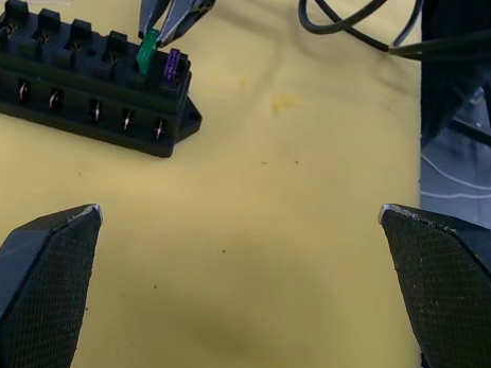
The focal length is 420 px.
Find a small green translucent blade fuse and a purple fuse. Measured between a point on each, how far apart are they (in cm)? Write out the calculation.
Small green translucent blade fuse: at (148, 48), depth ≈ 18.6 cm
Purple fuse: at (174, 56), depth ≈ 18.6 cm
Gap in the image plane ≈ 1.2 cm
Depth gap = 18.6 − 18.6 = 0.0 cm
Total distance = √(gap in the image plane² + depth gap²) = √(1.2² + 0.0²) = 1.2 cm
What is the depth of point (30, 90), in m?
0.192
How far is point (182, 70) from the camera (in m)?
0.192
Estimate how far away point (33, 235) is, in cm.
7.5
